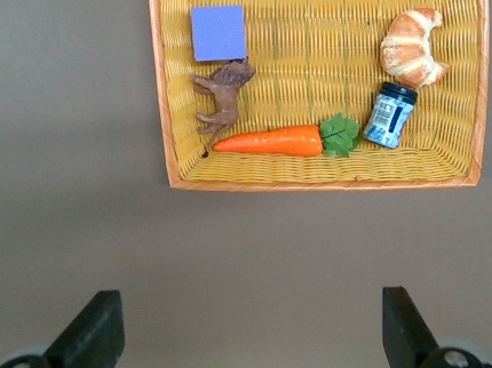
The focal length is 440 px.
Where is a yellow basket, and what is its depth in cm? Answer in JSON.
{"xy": [322, 6], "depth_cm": 56.8}
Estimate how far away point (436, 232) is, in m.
0.633
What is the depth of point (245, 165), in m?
0.575
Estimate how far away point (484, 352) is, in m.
0.671
